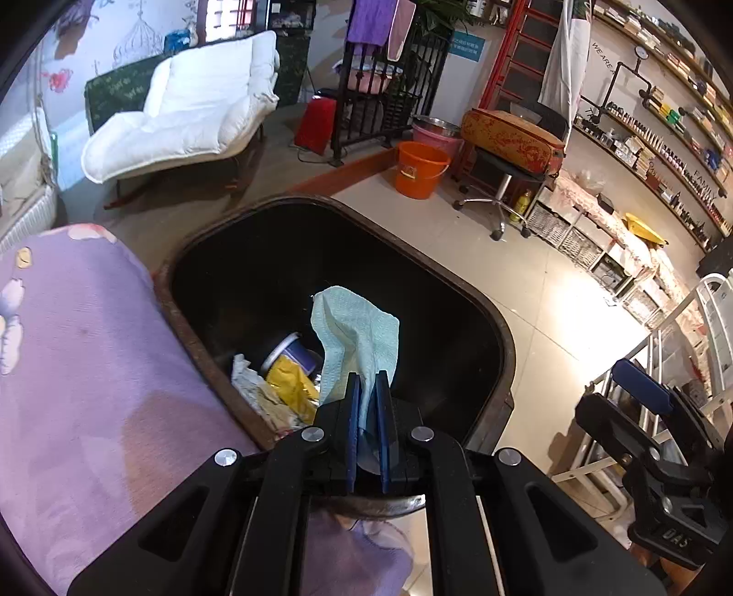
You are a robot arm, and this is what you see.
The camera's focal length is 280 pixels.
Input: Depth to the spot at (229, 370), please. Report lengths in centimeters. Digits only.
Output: 35
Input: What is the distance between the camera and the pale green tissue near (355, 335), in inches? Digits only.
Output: 6
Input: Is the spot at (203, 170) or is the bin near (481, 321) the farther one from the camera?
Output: spot at (203, 170)
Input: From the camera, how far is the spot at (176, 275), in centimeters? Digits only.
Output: 21
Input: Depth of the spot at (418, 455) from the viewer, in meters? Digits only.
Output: 0.07
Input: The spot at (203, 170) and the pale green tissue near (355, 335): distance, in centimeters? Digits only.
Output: 145
